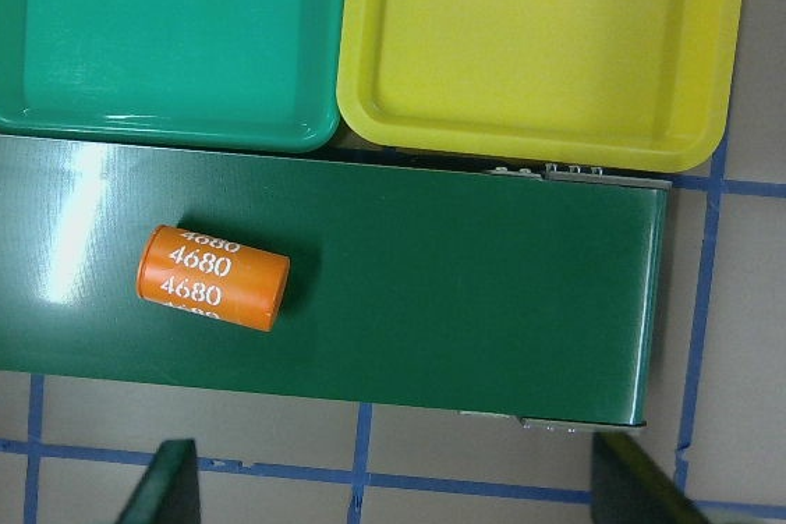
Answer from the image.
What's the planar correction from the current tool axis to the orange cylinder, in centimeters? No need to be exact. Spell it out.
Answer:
Ten centimetres left, zero centimetres up
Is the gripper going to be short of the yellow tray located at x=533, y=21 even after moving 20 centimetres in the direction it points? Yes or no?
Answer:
Yes
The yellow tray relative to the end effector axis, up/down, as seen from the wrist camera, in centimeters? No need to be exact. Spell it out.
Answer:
Sixteen centimetres up
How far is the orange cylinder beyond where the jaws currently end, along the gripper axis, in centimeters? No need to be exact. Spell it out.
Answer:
Twenty-two centimetres
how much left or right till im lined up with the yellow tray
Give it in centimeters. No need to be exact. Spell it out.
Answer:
Twelve centimetres right
